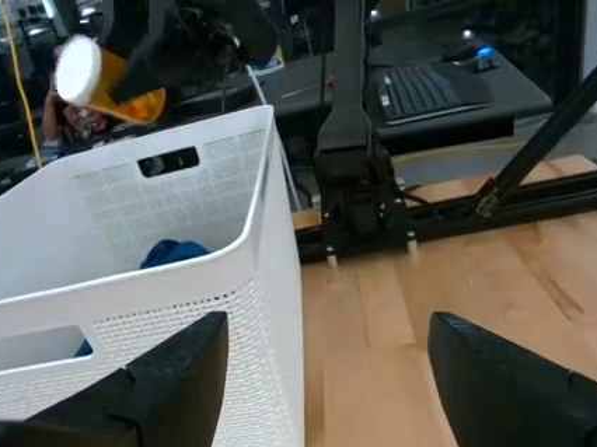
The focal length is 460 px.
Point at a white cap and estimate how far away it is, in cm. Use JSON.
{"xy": [79, 67], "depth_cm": 32.0}
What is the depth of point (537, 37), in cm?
325.0
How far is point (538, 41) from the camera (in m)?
3.263
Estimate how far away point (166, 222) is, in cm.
60.6
